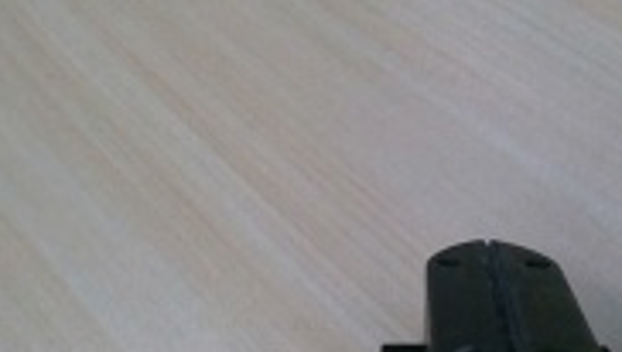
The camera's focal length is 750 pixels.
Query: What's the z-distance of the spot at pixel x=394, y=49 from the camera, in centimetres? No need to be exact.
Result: 16 centimetres
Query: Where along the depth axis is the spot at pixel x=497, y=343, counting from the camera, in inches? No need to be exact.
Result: 3 inches
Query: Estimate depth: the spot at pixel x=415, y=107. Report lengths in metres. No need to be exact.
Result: 0.15 metres
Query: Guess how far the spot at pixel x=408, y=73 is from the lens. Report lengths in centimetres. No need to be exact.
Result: 16 centimetres
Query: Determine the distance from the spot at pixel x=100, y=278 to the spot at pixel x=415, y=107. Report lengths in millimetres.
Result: 73 millimetres
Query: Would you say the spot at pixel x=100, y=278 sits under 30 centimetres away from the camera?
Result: yes
